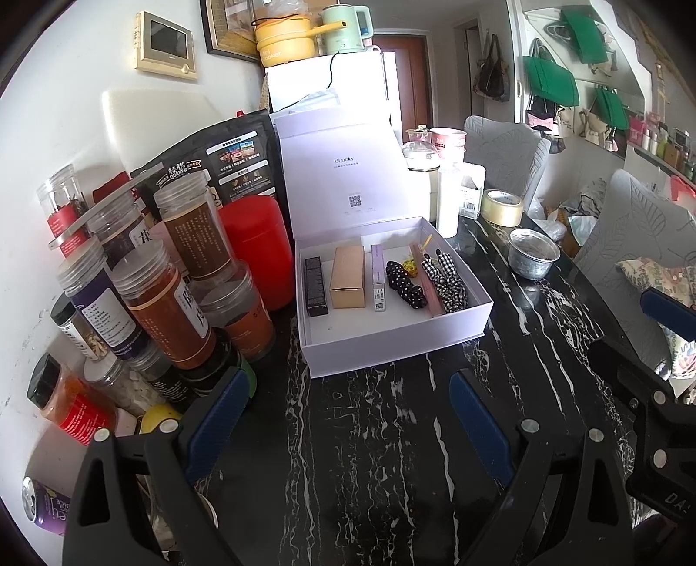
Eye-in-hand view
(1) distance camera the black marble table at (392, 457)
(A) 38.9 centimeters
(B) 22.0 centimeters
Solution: (B)
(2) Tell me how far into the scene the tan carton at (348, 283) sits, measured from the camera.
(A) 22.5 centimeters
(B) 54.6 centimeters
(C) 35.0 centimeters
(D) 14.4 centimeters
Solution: (C)
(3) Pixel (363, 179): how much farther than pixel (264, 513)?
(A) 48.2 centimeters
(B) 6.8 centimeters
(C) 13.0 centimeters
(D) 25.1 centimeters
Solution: (D)
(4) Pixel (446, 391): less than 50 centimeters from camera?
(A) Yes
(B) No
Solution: (A)
